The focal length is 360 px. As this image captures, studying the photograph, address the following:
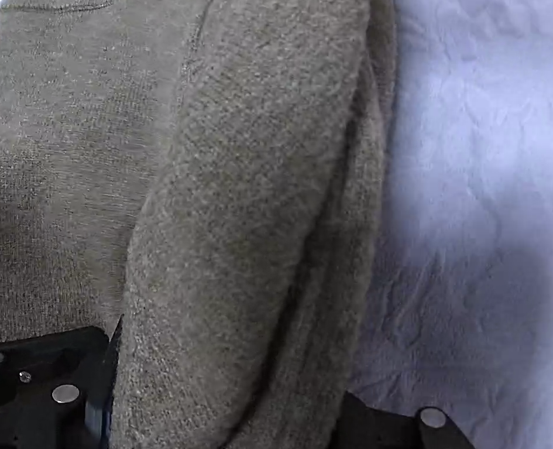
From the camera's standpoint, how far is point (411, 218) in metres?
0.101

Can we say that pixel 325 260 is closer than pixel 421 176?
Yes

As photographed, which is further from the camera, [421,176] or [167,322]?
[421,176]

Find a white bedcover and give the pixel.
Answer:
[526,129]

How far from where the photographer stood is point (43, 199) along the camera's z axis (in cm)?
11.5

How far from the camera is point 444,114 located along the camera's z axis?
98 millimetres

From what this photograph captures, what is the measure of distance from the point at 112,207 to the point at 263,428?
0.092m

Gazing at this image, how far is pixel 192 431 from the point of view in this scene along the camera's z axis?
0.205 ft

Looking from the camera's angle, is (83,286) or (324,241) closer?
(324,241)

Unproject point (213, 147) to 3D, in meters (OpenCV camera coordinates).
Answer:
(-0.012, -0.015, 0.067)

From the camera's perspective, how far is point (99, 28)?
0.128 meters

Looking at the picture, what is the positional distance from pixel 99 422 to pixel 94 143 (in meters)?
0.099

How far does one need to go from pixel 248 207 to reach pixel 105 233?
0.078 m

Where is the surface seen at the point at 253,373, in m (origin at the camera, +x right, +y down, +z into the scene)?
(-0.004, 0.029, 0.067)

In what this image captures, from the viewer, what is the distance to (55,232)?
116 millimetres

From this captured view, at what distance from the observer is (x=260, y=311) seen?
0.066 meters

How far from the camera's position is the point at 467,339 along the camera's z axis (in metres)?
0.093

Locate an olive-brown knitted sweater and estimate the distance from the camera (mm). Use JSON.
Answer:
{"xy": [88, 99], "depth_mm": 122}
